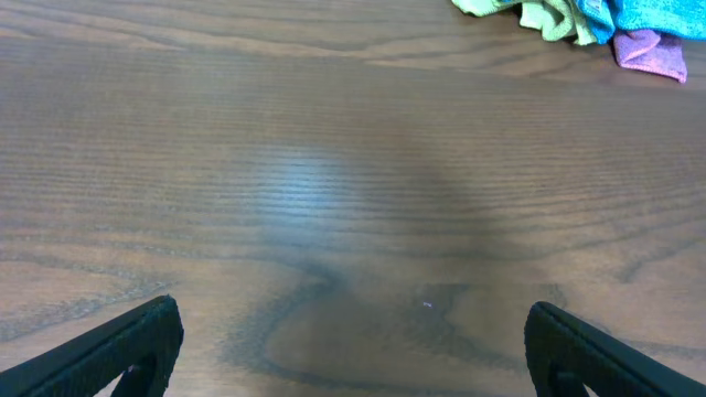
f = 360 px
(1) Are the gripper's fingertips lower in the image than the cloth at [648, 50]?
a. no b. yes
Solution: b. yes
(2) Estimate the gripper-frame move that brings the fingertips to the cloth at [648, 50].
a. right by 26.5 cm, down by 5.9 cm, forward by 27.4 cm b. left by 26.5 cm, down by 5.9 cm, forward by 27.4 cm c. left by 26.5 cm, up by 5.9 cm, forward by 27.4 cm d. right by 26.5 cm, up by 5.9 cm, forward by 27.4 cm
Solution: d. right by 26.5 cm, up by 5.9 cm, forward by 27.4 cm
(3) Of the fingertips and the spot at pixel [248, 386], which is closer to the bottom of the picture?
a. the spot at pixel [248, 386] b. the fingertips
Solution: a. the spot at pixel [248, 386]
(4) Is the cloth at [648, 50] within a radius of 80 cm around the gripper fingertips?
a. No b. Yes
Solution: b. Yes
